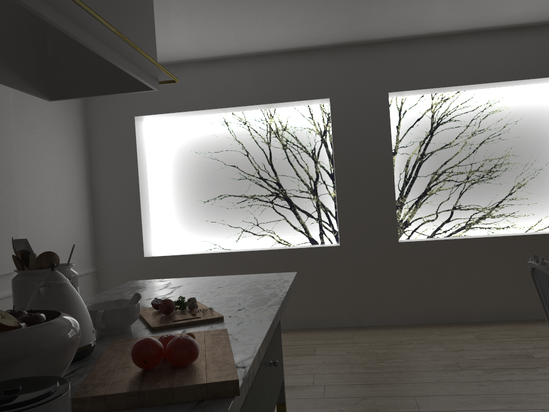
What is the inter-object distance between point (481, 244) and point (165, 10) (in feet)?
9.92

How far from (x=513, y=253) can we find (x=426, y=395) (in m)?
1.94

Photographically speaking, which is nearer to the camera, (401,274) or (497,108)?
(401,274)

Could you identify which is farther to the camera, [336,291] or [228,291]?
[336,291]

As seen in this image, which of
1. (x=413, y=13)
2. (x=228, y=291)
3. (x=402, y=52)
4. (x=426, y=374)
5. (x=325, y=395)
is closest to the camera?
(x=228, y=291)

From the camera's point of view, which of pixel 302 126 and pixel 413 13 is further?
pixel 302 126

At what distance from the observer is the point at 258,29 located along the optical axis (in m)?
3.73

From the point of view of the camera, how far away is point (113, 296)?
2.14 meters

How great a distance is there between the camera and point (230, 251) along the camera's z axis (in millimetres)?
4485

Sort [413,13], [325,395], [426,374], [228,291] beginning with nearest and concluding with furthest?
[228,291] → [325,395] → [426,374] → [413,13]

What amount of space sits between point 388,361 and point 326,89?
2.26 m

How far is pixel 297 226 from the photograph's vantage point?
474 cm

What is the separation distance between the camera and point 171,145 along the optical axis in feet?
16.0

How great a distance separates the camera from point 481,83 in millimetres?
4150

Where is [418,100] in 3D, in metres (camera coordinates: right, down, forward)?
(1.32, -0.96, 4.61)

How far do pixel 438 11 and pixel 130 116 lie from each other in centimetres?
268

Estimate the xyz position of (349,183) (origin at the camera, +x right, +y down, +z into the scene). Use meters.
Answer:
(0.64, -0.20, 4.28)

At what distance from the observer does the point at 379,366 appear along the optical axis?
3.20 meters

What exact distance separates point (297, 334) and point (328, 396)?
1375 millimetres

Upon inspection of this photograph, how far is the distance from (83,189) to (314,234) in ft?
6.95

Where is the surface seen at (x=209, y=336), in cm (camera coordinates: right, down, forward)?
(-16, 32, 122)

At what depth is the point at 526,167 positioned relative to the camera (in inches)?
177

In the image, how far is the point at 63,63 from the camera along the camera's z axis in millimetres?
1751
